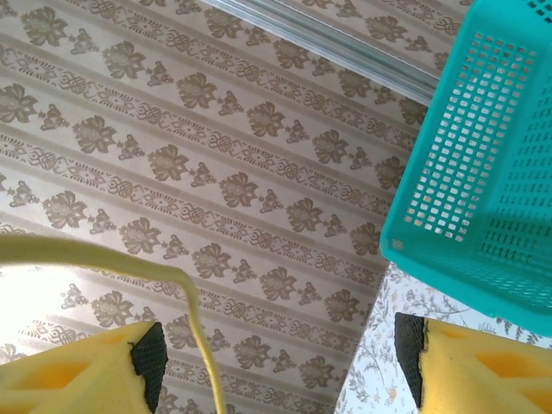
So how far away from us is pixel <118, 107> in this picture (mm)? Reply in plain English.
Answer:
Looks like 591mm.
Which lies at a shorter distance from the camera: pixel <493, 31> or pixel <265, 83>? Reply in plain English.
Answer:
Going with pixel <493, 31>.
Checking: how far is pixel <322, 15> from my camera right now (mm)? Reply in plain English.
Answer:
Its depth is about 589mm.
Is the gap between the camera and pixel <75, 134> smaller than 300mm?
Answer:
no
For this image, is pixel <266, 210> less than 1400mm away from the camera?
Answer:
yes
